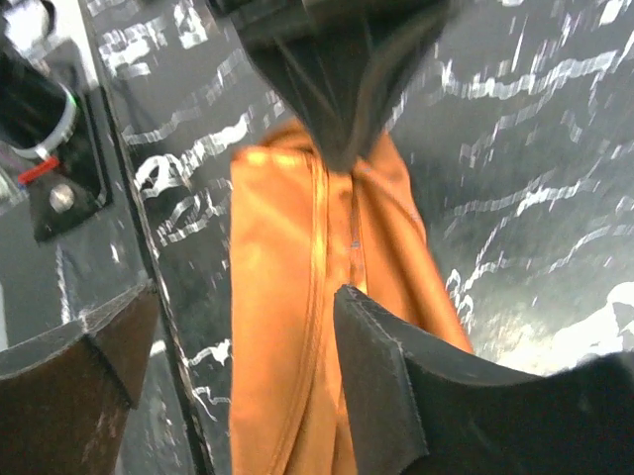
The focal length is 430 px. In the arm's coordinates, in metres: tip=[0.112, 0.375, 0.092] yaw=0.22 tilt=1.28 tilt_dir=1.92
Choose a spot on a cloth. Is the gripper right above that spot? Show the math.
Cloth: pixel (329, 232)
Where the gripper would land: (306, 327)
Offset right in the picture ≈ 0.016 m
Offset up in the picture ≈ 0.048 m
Picture right, in the arm's axes = (cos(yaw), sin(yaw)) = (cos(0.22), sin(0.22)) = (0.976, 0.218)
Picture up, in the arm's axes = (-sin(yaw), cos(yaw)) = (-0.218, 0.976)
Move = offset right · picture right + offset up · picture up = 0.016 · (0.976, 0.218) + 0.048 · (-0.218, 0.976) = (0.005, 0.050) m
Target = tip + move = (0.112, 0.375) + (0.005, 0.050) = (0.117, 0.425) m
Distance to move = √(0.005² + 0.050²) = 0.050 m
Lined up (within 0.02 m)? 0.050 ≥ 0.02, so no
